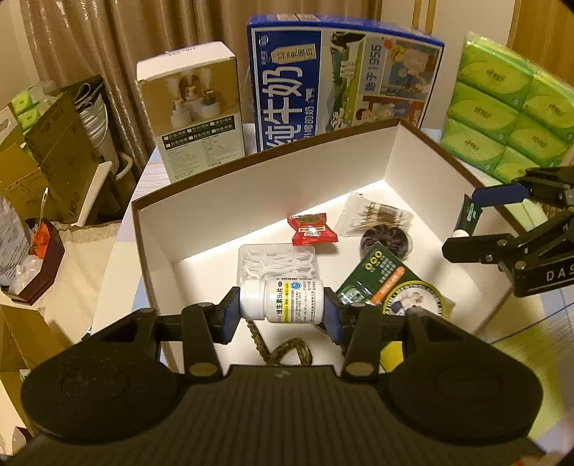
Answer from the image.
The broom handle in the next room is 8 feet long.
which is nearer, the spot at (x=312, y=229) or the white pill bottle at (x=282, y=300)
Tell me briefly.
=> The white pill bottle is nearer.
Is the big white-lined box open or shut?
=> The big white-lined box is open.
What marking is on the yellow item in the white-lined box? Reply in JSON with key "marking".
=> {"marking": "black concentric rings"}
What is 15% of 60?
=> It is 9.
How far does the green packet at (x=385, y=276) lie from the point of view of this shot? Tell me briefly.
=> Roughly 24.8 centimeters from the viewpoint.
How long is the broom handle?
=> The broom handle is 8 feet long.
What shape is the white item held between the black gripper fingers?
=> It looks like a short cylinder.
